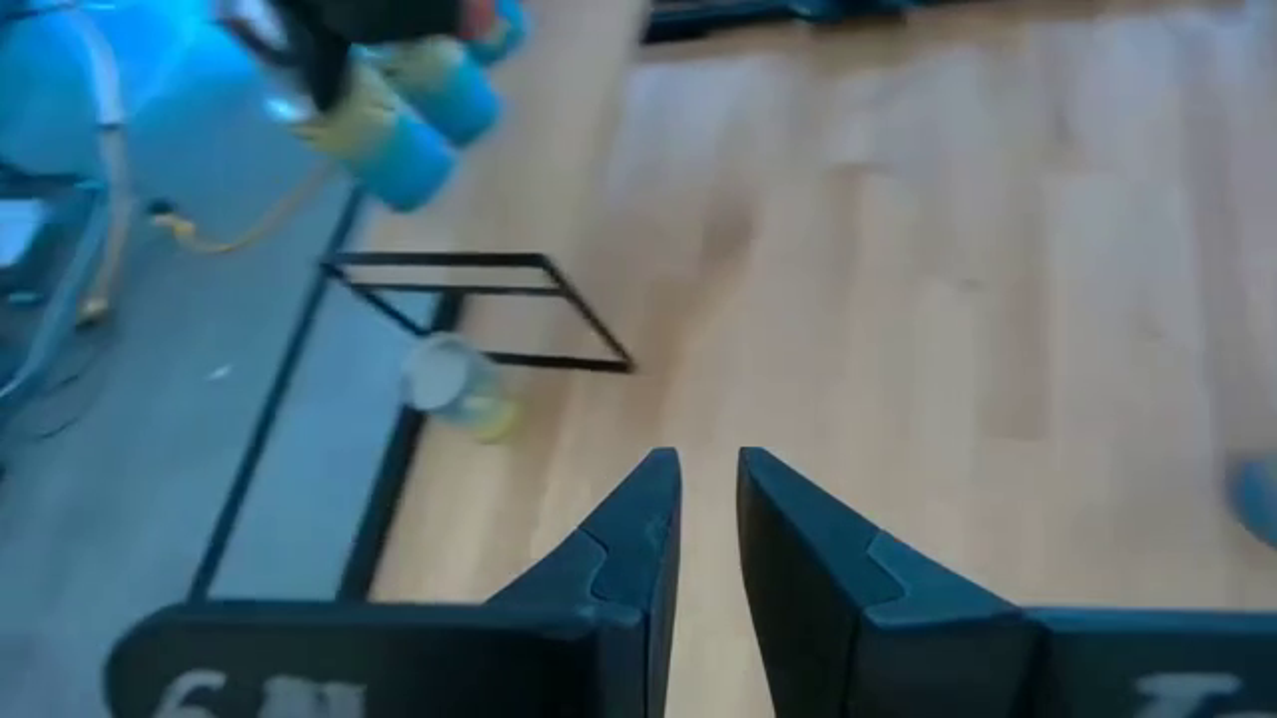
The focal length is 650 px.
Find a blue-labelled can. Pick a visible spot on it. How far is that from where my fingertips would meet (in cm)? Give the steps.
Where the fingertips would meet: pixel (703, 478), depth ≈ 11.0 cm
Blue-labelled can: pixel (459, 391), depth ≈ 50.7 cm
Forward = object depth - fingertip depth = 50.7 - 11.0 = 39.7 cm
Right of the fingertips ≈ -15.5 cm
Down from the fingertips ≈ 0.2 cm
Straight-line distance = √(forward² + right² + down²) = √(39.7² + (-15.5)² + 0.2²) = 42.6 cm
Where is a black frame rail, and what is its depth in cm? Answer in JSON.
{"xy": [463, 260], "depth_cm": 44.3}
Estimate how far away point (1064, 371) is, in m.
0.462
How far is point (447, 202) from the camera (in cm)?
51.8
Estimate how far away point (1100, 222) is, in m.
0.496
